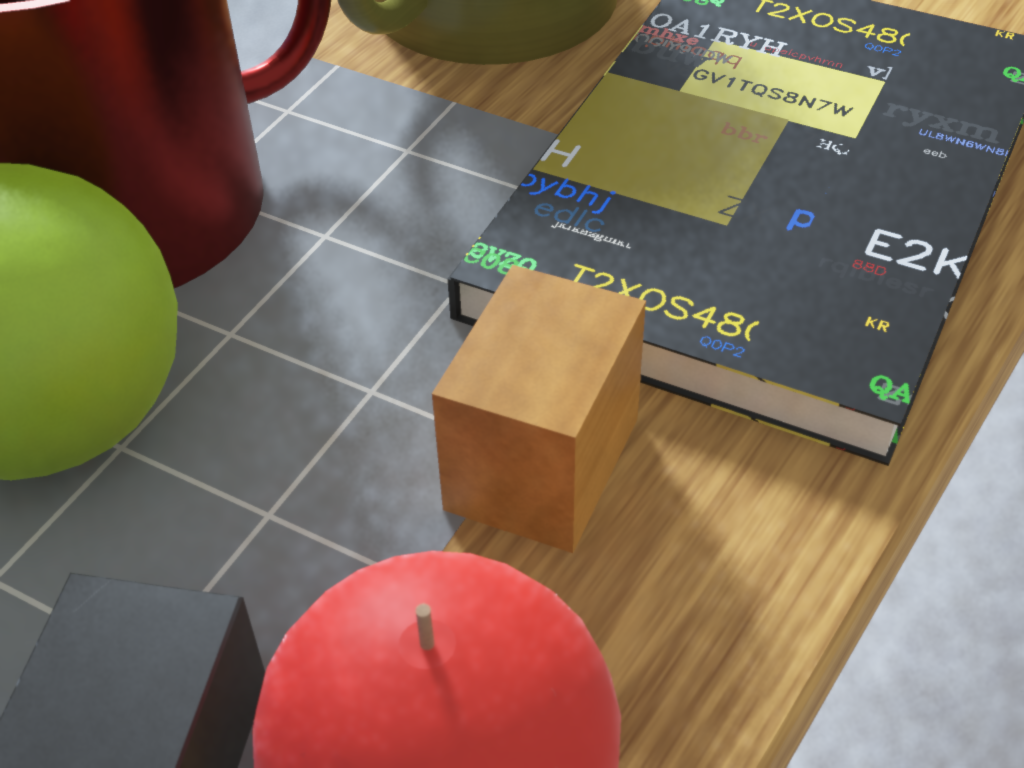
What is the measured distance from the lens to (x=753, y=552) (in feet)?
1.03

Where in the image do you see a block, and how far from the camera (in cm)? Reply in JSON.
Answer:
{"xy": [539, 406], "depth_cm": 29.1}

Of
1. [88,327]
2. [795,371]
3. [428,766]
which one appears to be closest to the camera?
[428,766]

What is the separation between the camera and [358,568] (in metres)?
0.31

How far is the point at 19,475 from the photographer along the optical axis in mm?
313

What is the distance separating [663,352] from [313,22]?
0.15 m

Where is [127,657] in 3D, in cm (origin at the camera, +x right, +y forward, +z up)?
(-7.4, 26.0, -5.3)

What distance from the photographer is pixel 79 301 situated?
0.29 meters

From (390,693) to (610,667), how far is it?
0.08 m

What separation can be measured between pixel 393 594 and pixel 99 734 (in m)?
0.06

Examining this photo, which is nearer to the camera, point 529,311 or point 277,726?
point 277,726

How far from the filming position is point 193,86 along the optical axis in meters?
0.35

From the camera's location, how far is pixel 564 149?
0.39 metres

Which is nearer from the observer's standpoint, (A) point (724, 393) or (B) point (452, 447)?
(B) point (452, 447)

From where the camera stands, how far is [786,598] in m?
0.31

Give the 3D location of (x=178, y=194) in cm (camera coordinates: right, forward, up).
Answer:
(-8.9, 36.1, 5.1)

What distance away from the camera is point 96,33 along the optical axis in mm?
319

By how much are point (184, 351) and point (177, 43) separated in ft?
0.27
